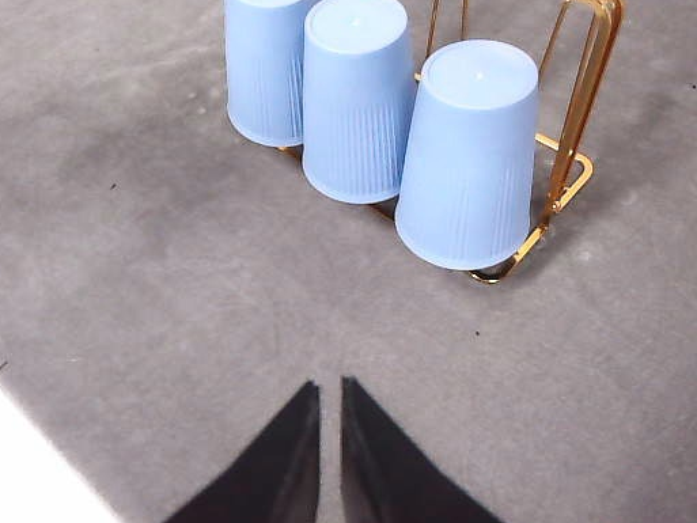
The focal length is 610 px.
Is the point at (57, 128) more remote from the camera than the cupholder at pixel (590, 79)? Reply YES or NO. YES
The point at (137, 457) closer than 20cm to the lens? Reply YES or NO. NO
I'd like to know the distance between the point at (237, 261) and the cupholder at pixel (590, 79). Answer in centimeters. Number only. 25.0
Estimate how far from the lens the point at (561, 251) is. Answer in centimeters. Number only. 41.3
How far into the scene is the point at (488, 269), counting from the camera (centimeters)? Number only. 41.0
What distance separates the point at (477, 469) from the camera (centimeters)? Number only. 34.4
